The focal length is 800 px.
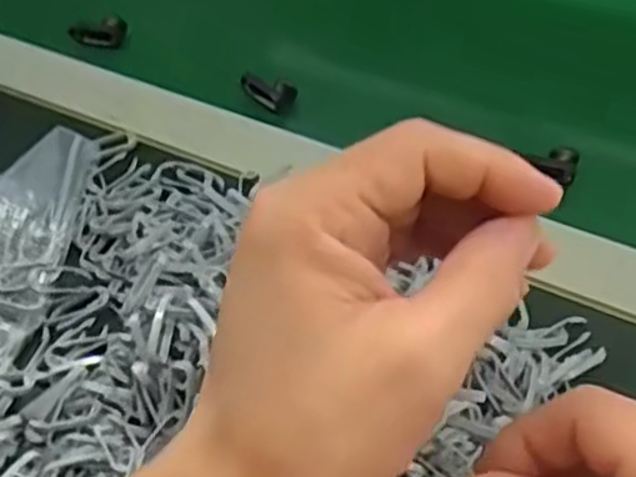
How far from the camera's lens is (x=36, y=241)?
0.40m

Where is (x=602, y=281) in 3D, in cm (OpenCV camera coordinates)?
(13.9, 2.1, 38.7)

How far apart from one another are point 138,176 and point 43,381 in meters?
0.13

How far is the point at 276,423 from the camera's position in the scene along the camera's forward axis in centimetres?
20.6

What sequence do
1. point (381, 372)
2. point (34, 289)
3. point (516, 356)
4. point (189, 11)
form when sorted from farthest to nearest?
point (189, 11), point (34, 289), point (516, 356), point (381, 372)

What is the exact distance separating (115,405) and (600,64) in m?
1.04

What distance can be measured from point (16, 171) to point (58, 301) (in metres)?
0.07

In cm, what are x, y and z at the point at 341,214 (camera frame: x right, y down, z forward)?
(0.6, -0.7, 21.6)

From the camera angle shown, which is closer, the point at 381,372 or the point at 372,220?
the point at 381,372

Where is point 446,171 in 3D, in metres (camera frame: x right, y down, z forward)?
(0.036, -0.019, 0.225)

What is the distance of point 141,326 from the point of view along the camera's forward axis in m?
0.34

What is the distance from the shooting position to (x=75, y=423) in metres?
0.34

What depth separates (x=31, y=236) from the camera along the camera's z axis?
40.0 centimetres

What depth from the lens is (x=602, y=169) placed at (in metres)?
1.24

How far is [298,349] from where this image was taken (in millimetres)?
207

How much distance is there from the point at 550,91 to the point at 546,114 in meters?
0.04

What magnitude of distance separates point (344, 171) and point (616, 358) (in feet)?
1.26

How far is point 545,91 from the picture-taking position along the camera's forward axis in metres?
1.19

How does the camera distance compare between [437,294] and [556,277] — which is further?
[556,277]

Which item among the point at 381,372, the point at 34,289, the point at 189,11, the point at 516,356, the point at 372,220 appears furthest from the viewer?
the point at 189,11

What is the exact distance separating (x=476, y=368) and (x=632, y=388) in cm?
25.8

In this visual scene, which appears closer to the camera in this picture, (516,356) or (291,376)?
(291,376)

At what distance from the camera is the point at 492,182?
228 millimetres
